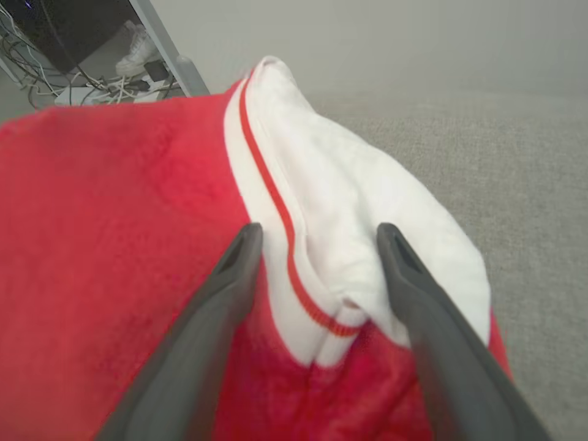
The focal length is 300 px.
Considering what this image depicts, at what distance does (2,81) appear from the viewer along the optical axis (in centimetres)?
161.7

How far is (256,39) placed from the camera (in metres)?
0.540

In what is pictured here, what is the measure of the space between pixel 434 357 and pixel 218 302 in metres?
0.051

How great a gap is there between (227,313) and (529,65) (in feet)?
1.710

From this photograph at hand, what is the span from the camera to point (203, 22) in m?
0.560

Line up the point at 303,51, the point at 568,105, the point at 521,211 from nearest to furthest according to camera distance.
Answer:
the point at 521,211
the point at 568,105
the point at 303,51

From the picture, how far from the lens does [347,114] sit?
0.225 metres

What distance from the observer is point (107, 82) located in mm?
1176

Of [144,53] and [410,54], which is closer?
[410,54]

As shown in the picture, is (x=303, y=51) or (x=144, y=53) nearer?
(x=303, y=51)

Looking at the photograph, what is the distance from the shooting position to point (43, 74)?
1.356m

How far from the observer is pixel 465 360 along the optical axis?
58 mm

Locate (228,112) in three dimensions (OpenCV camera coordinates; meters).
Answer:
(-0.032, -0.054, 0.151)

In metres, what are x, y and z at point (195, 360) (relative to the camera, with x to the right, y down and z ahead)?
(-0.020, 0.029, 0.064)

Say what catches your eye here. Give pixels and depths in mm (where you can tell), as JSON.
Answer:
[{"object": "white collar", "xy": [335, 184]}, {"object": "table leg", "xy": [173, 55], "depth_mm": 667}]

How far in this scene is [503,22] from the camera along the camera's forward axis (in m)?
0.350

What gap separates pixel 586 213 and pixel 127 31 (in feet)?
5.000

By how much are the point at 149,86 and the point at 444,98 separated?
114.9 cm
